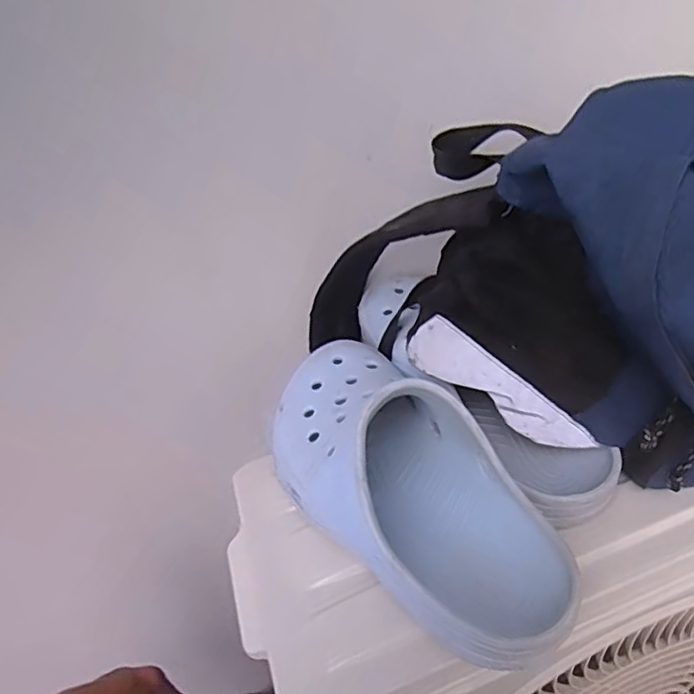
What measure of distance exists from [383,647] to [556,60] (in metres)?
0.486

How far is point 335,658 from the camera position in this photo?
331 mm

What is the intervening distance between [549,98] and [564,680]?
18.91 inches

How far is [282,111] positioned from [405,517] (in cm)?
33.4

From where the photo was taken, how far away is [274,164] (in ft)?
1.883

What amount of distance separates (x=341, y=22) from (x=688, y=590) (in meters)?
0.462

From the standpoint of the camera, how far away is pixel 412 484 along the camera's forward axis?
0.389 metres

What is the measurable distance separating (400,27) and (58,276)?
0.397m

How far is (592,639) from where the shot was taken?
327 mm

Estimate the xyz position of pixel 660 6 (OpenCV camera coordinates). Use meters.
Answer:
(0.272, -0.284, 0.519)

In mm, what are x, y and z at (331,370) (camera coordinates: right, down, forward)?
(-5, 22, 453)

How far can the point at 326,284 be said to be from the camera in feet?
1.619

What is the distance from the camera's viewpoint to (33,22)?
438 mm

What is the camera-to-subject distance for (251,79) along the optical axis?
503 millimetres

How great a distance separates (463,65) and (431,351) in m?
0.263

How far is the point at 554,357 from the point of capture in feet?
1.176

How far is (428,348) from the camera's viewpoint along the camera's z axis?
395 mm

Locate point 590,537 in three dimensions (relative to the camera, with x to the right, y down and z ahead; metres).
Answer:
(0.154, 0.121, 0.339)
